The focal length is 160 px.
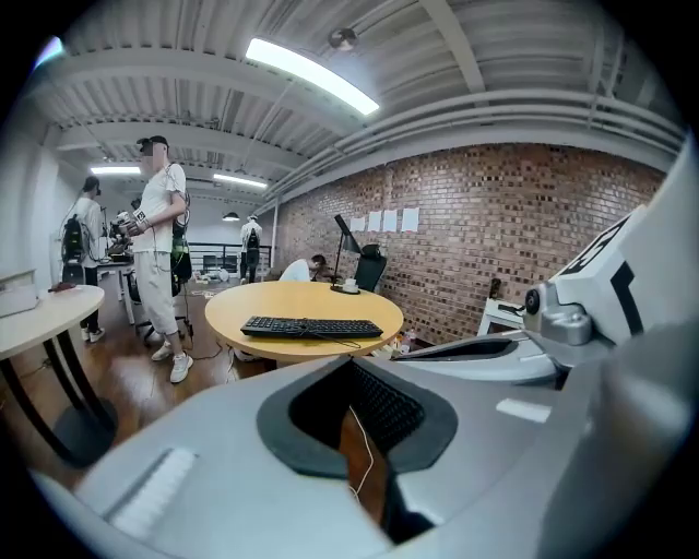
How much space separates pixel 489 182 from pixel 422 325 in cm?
177.3

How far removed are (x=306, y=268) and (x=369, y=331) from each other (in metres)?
1.759

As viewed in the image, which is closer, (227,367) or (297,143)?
(227,367)

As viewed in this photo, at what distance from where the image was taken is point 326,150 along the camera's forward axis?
224.1 centimetres

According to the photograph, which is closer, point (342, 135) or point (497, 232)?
point (497, 232)

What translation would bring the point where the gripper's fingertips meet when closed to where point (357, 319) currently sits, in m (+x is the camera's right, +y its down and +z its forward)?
(0.032, 0.126, 0.572)

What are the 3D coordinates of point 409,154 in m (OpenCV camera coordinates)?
(0.824, -1.667, 1.865)

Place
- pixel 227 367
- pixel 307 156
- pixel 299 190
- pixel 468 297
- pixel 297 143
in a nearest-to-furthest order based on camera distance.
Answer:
pixel 227 367 < pixel 468 297 < pixel 297 143 < pixel 307 156 < pixel 299 190

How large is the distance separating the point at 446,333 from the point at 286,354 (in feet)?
6.025

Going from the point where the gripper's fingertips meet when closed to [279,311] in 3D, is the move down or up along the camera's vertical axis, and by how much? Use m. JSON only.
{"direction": "down", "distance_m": 0.095}

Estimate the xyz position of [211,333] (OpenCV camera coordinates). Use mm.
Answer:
(-1607, 668, 1553)

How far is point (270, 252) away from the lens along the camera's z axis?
5226 millimetres

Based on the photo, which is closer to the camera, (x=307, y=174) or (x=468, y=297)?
(x=468, y=297)

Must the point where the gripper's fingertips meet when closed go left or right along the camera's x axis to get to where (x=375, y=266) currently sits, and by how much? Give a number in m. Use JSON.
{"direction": "right", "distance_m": 0.287}

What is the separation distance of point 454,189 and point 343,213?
5.991ft

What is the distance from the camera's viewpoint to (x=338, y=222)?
3.587ft

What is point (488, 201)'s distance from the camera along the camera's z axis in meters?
1.287

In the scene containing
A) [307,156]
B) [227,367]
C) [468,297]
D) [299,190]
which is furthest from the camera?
[299,190]

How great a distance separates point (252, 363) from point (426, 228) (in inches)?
90.57

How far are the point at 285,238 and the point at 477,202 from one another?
4.548 metres

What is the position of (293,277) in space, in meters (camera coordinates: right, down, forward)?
(-0.736, 0.013, 2.140)

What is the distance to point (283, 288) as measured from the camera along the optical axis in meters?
1.059

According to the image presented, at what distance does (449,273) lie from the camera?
64.33 inches

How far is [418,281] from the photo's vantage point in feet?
6.214

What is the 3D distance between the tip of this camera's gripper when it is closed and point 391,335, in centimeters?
50.0

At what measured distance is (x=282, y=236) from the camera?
4.801 metres

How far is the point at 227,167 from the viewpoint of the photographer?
3.215 m
